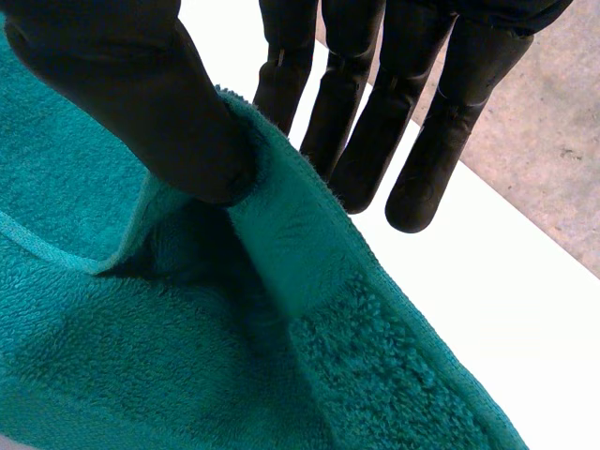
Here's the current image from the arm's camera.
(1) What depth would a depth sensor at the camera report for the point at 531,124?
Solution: 54.2 centimeters
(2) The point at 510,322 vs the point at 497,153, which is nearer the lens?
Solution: the point at 510,322
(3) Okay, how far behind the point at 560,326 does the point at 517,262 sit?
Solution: 6.0 centimeters
